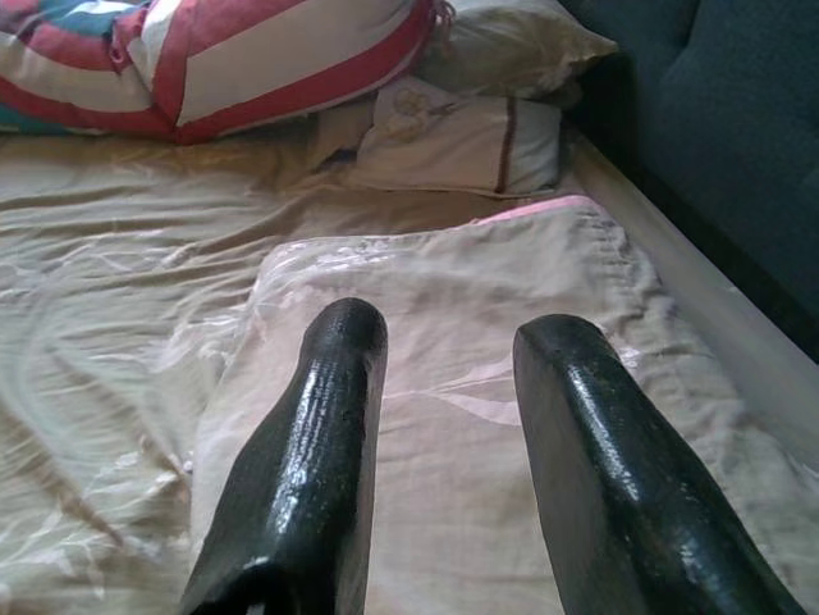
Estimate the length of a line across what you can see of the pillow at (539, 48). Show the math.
Physical size ≈ 26.8 cm
Endpoints: (428, 48), (616, 48)
Size in the image = 616 - 428 = 188 px
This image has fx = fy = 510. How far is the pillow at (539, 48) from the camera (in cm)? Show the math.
Depth = focal length × physical size / size in the image = 510 × 26.8 / 188 = 72.7 cm
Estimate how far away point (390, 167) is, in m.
0.727
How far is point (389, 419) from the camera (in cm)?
33.5
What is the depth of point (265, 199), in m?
0.710
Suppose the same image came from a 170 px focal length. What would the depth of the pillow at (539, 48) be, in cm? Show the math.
Depth = focal length × physical size / size in the image = 170 × 26.8 / 188 = 24.2 cm
